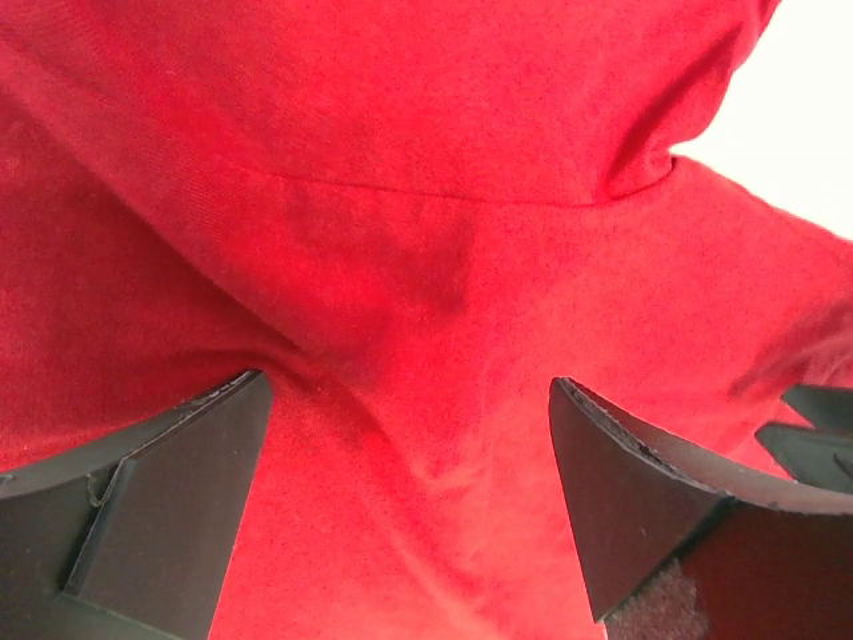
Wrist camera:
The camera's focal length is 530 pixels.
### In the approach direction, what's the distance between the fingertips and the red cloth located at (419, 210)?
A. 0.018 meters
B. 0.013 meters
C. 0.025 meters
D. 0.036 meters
D.

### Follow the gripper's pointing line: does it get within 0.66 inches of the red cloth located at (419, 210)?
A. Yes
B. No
B.

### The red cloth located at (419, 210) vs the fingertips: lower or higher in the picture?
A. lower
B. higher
B.

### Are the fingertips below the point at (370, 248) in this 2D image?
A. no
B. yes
B.

